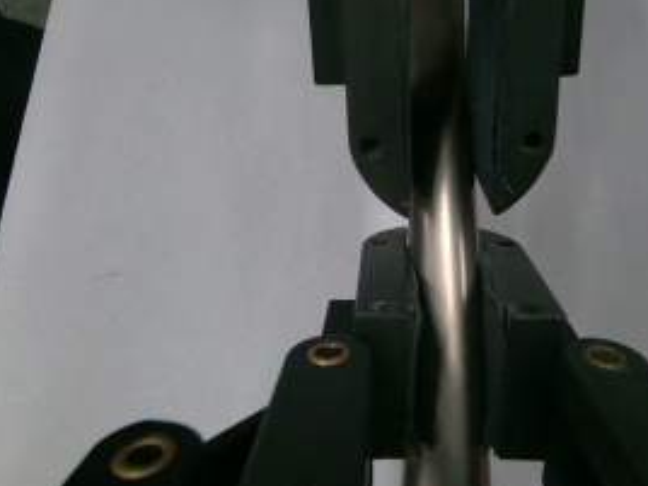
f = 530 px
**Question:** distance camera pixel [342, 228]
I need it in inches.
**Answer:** About 5.4 inches from the camera.

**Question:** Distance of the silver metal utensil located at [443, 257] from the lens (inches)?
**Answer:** Looks like 3.0 inches.

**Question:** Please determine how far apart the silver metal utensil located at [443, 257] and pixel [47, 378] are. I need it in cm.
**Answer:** 10.5 centimeters

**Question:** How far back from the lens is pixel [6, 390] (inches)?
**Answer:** About 5.2 inches.

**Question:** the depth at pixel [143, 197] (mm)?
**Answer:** I'd say 147 millimeters.

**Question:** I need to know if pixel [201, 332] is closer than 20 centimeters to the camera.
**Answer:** yes

